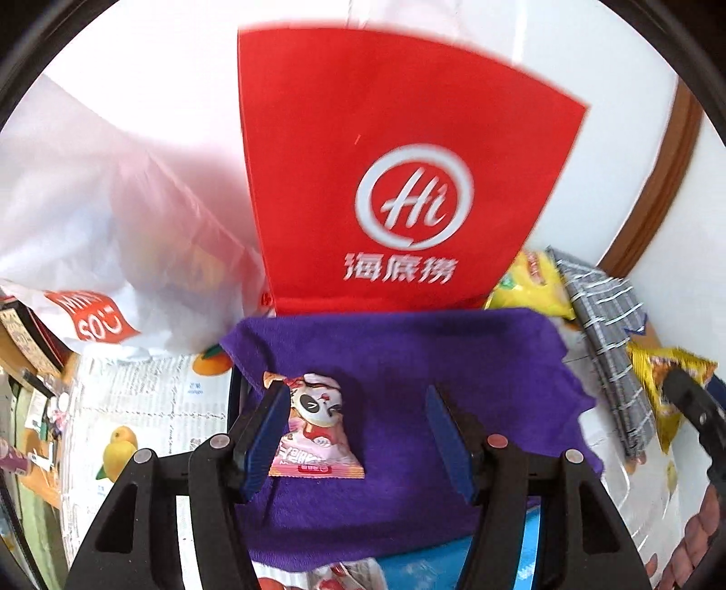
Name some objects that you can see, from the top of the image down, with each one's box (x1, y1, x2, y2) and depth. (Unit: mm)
red paper bag: [238, 28, 586, 315]; 161 mm
purple towel: [221, 310, 602, 571]; 278 mm
pink snack packet: [263, 372, 365, 478]; 178 mm

